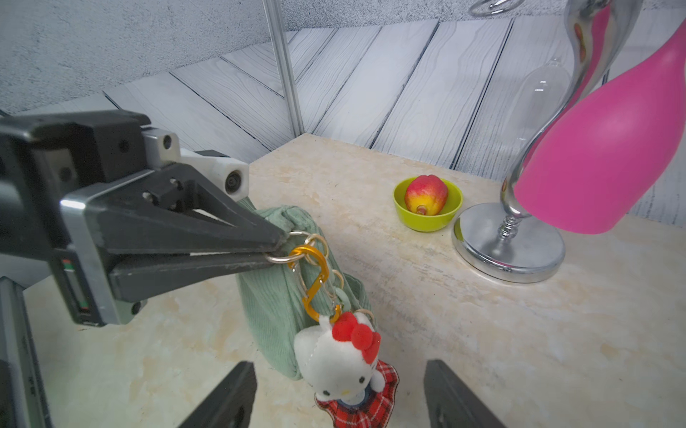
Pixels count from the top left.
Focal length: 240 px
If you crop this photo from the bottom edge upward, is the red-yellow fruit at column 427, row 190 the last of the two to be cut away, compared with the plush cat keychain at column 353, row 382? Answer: yes
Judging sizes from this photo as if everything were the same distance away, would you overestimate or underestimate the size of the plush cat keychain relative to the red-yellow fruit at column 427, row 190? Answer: overestimate
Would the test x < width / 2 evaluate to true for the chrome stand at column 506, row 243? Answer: no
